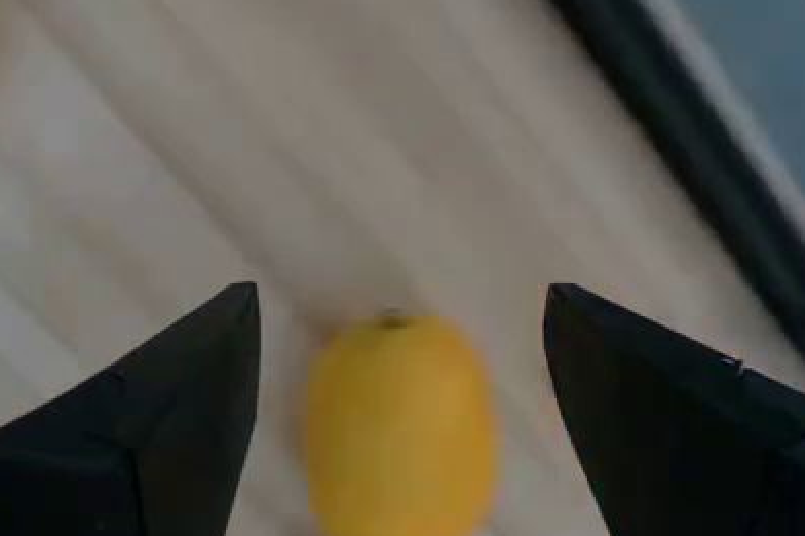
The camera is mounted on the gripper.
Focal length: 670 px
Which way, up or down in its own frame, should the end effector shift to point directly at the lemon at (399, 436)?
down
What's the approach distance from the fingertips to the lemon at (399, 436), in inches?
1.7 in
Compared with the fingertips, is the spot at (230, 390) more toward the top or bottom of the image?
bottom
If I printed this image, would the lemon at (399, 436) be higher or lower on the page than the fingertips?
lower
